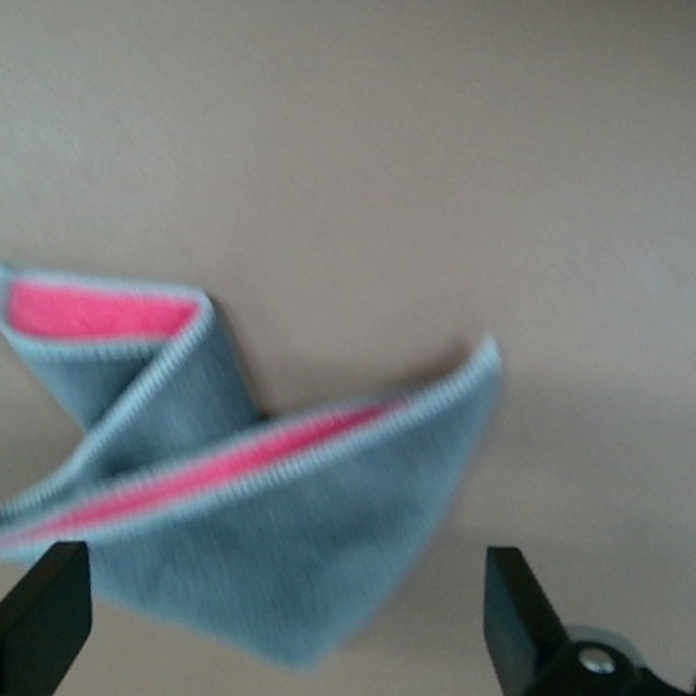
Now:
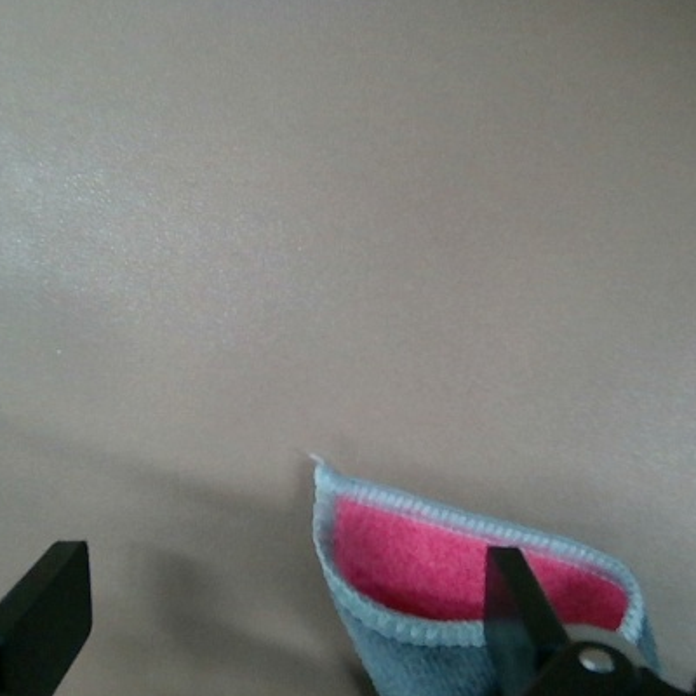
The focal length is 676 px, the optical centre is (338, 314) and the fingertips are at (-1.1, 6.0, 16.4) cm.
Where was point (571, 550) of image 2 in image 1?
[177, 291]
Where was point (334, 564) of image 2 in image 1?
[8, 321]
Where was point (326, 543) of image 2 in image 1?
[2, 309]
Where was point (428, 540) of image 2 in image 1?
[80, 300]
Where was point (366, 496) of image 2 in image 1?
[32, 278]
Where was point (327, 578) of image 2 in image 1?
[2, 330]
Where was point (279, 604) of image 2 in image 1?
out of view
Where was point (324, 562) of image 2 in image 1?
out of view
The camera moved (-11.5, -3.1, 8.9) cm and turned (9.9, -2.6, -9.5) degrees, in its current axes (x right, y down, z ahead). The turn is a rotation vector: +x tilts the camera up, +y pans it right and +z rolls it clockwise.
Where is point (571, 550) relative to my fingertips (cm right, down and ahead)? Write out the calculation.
In image 1: (177, 291)
Lens distortion: small
Without the rotation = (177, 291) rotated by (-9.9, 2.6, 9.5) degrees = (204, 384)
Parallax in x = 204 − 571 = -367 px
Pixels from centre = 204 − 338 = -134 px
Depth = (focal length × move right − pixels from centre × move ahead) / parallax = (676 × (-11.5) − (-134) × 8.9) / (-367) = (-7774 − (-1192.6)) / (-367) = -6581.4 / (-367) = 17.9 cm
Right of the camera = (x − centre x) × depth / focal length = (571 − 338) × 17.9 / 676 = 6.2 cm
Down from the camera = (y − centre y) × depth / focal length = (550 − 314) × 17.9 / 676 = 6.2 cm
Offset = (right, down, depth) − fingertips = (6.2, 6.2, 17.9) − (-1.1, 6.0, 16.4) = (7.3, 0.2, 1.5) cm
Between the fingers? no
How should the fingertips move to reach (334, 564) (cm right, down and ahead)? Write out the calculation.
In image 1: (8, 321)
Lens distortion: small
Without the rotation = (8, 321) rotated by (-9.9, 2.6, 9.5) degrees = (36, 385)
Parallax in x = 36 − 334 = -298 px
Pixels from centre = 36 − 338 = -302 px
Depth = (focal length × move right − pixels from centre × move ahead) / parallax = (676 × (-11.5) − (-302) × 8.9) / (-298) = (-7774 − (-2687.8)) / (-298) = -5086.2 / (-298) = 17.1 cm
Right of the camera = (x − centre x) × depth / focal length = (334 − 338) × 17.1 / 676 = -0.1 cm
Down from the camera = (y − centre y) × depth / focal length = (564 − 314) × 17.1 / 676 = 6.3 cm
Offset = (right, down, depth) − fingertips = (-0.1, 6.3, 17.1) − (-1.1, 6.0, 16.4) = (1.0, 0.3, 0.7) cm
Between the fingers? maybe
